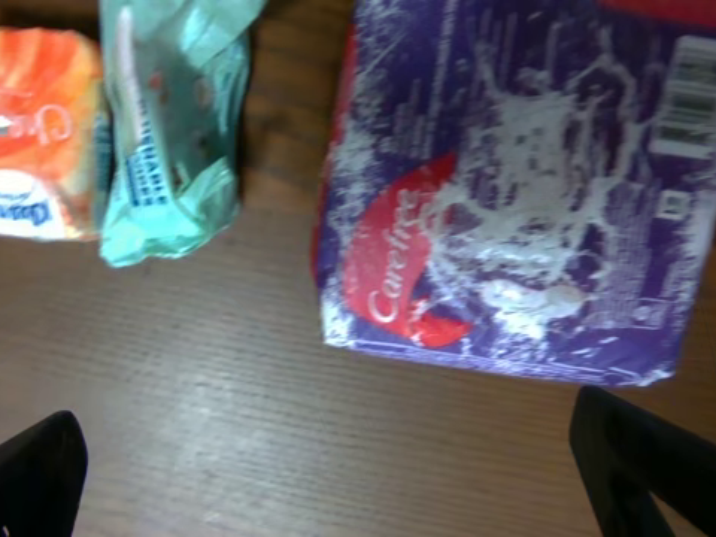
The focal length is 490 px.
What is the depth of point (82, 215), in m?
0.174
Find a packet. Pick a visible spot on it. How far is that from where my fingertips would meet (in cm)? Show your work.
Where the fingertips would meet: pixel (312, 444), depth ≈ 9.5 cm
Packet: pixel (27, 133), depth ≈ 16.5 cm
Ahead = object depth - fingertip depth = 16.5 - 9.5 = 7.0 cm
Right of the fingertips ≈ -9.8 cm
Down from the fingertips ≈ -8.1 cm
Total distance = sqrt(ahead^2 + right^2 + down^2) = sqrt(7.0^2 + (-9.8)^2 + (-8.1)^2) = 14.5 cm
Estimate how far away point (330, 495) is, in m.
0.217
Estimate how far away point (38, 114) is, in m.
0.165
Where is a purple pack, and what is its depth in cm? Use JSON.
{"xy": [537, 114], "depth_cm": 13.5}
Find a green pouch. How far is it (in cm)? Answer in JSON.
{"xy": [176, 58], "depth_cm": 16.0}
